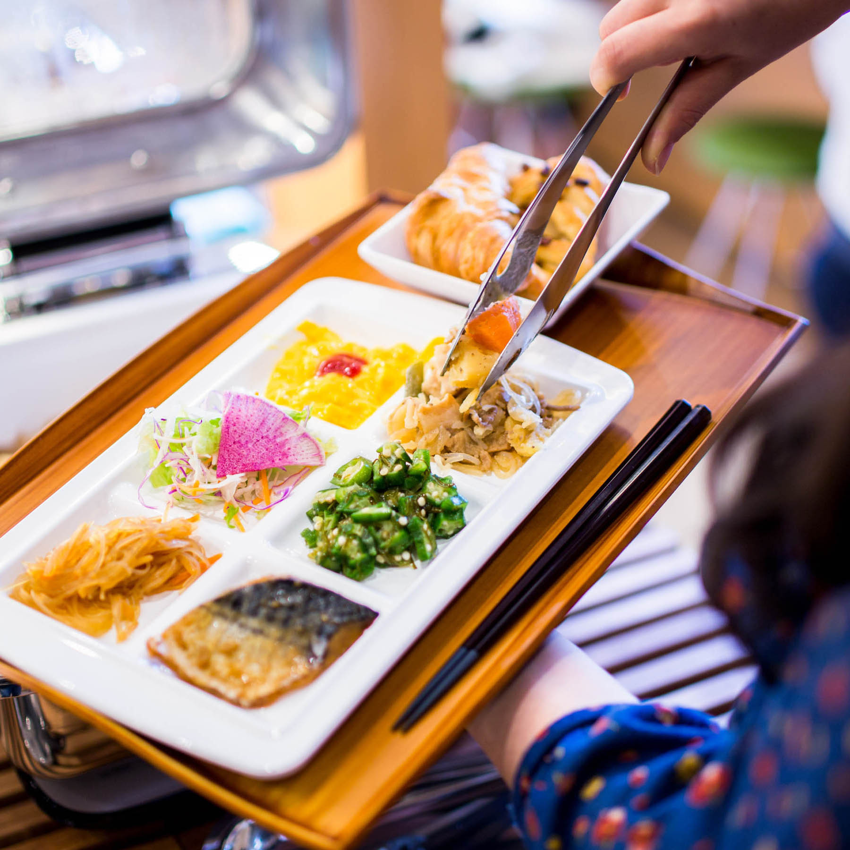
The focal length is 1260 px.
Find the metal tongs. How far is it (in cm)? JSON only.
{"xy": [537, 227], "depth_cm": 64.4}
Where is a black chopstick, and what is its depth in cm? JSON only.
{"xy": [540, 565], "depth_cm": 55.5}
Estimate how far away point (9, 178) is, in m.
0.822
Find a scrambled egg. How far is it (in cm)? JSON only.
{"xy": [336, 386], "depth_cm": 64.8}
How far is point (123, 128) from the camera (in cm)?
84.6
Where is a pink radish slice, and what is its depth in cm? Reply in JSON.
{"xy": [262, 437], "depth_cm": 60.1}
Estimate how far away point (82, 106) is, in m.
0.821
